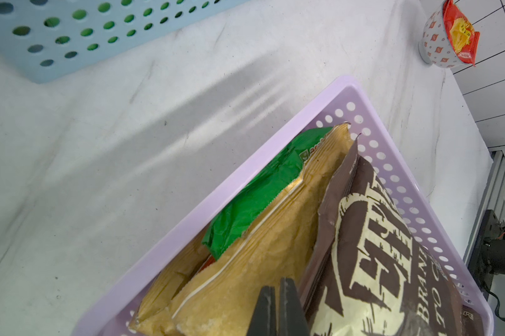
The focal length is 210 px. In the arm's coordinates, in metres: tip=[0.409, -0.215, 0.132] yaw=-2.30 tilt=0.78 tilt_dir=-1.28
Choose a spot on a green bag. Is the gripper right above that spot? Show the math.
Green bag: at (235, 218)
Where the gripper would land: (241, 275)
Error right in the picture ≈ 0.002 m
Error up in the picture ≈ 0.030 m
Picture right, in the arm's axes = (cos(yaw), sin(yaw)) = (cos(-2.30), sin(-2.30)) = (-0.666, -0.746)
Picture up, in the arm's axes = (-sin(yaw), cos(yaw)) = (0.746, -0.666)
Move = error right × picture right + error up × picture up = 0.002 × (-0.666, -0.746) + 0.030 × (0.746, -0.666) = (0.021, -0.021) m
New position = tip + move = (0.409, -0.215) + (0.021, -0.021) = (0.430, -0.236) m
Distance to move = √(0.021² + (-0.021)²) = 0.030 m
Lined up (within 0.02 m)? 0.030 ≥ 0.02, so no
